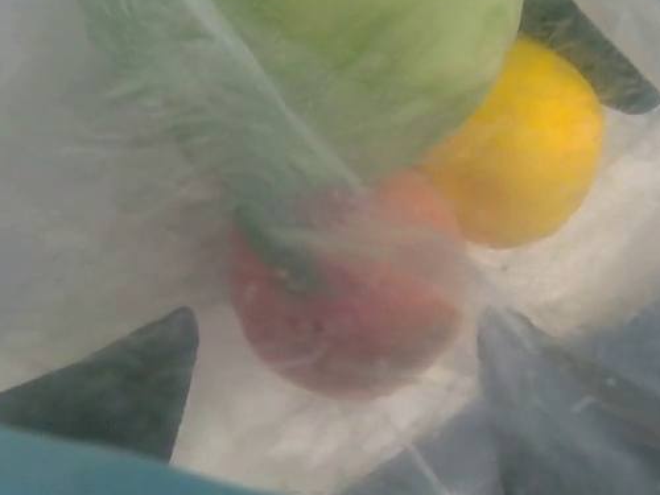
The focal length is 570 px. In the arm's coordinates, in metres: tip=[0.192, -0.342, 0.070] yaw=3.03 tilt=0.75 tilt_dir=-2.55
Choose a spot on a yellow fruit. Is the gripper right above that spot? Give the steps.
Yellow fruit: pixel (524, 156)
Going straight down, the gripper lands at: (240, 247)
Error right in the picture ≈ 0.069 m
Error up in the picture ≈ 0.033 m
Picture right, in the arm's axes = (cos(yaw), sin(yaw)) = (cos(3.03), sin(3.03)) = (-0.994, 0.111)
Picture up, in the arm's axes = (-sin(yaw), cos(yaw)) = (-0.111, -0.994)
Move = error right × picture right + error up × picture up = 0.069 × (-0.994, 0.111) + 0.033 × (-0.111, -0.994) = (-0.072, -0.025) m
Goal = tip + move = (0.192, -0.342) + (-0.072, -0.025) = (0.120, -0.367) m
Distance to move = √((-0.072)² + (-0.025)²) = 0.076 m
Lined up (within 0.02 m)? 0.076 ≥ 0.02, so no
